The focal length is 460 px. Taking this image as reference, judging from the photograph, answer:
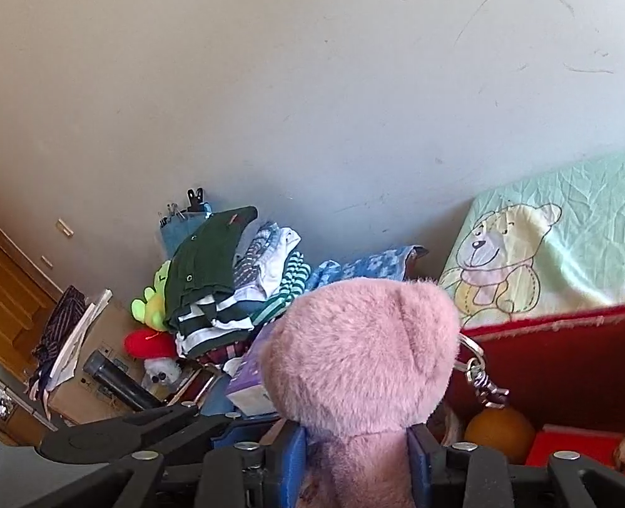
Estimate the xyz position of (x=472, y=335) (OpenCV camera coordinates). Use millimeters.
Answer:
(110, 55, 307)

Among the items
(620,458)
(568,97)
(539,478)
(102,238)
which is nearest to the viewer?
(539,478)

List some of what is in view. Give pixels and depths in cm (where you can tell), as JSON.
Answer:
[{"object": "red packet", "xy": [573, 446]}, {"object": "red box", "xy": [604, 368], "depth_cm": 25.5}, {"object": "orange ball", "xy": [499, 431], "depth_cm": 31.5}, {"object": "pink teddy bear", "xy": [363, 368], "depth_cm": 11.9}]

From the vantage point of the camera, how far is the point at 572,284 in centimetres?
43.5

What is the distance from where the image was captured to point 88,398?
45.29 inches

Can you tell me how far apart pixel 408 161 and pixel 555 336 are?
1.752 feet

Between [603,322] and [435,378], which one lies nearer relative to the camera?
[435,378]

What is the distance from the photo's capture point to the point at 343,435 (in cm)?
11.8

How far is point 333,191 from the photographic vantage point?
886 millimetres

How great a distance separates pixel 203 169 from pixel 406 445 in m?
0.976

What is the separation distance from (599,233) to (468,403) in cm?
28.0

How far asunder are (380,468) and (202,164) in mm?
975

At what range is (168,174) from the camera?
1102 millimetres

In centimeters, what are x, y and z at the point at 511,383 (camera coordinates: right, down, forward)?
(14.5, 9.2, 31.0)

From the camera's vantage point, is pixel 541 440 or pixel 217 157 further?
pixel 217 157

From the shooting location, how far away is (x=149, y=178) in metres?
1.148

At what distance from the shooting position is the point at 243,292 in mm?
816

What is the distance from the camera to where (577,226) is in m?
0.503
